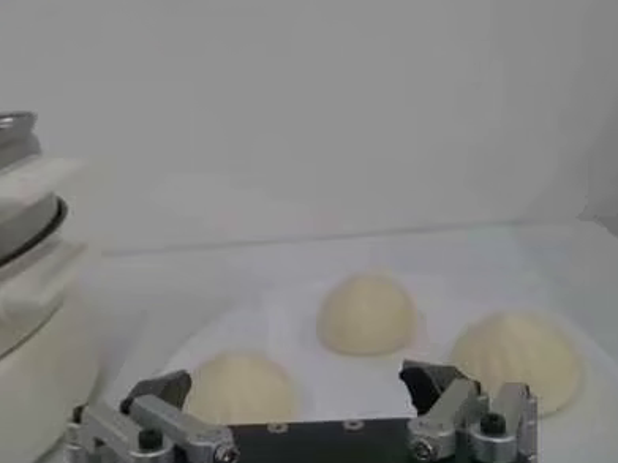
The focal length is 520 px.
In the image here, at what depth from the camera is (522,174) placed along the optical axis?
62.7cm

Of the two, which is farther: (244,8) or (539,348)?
(244,8)

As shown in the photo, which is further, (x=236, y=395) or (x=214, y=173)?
(x=214, y=173)

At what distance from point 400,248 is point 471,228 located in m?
0.101

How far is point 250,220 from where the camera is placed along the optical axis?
67.6 cm

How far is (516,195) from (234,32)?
375 mm

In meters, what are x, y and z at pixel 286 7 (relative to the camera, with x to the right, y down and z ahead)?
(-0.024, -0.237, 0.561)

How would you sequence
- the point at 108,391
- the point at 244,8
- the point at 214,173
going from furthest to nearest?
1. the point at 214,173
2. the point at 244,8
3. the point at 108,391

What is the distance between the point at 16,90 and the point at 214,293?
1.131 ft

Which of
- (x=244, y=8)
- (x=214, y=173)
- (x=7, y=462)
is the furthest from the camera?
(x=214, y=173)

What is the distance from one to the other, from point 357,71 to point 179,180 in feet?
0.837

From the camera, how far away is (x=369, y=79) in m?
0.591

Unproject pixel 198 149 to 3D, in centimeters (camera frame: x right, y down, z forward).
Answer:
(-13.7, -10.1, 63.7)

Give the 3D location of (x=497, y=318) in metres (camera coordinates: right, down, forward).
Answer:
(0.142, 0.066, 0.403)

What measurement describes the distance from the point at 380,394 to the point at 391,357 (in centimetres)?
4.7

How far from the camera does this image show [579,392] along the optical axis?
366mm

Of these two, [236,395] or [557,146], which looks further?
[557,146]

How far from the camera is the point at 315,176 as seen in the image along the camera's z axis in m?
0.644

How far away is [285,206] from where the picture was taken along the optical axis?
0.664 m

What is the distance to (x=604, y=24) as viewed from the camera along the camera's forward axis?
1.825 ft

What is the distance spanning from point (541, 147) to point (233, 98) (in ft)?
1.166

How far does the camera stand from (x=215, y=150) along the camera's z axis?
637 millimetres

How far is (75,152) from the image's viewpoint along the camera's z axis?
0.648 m
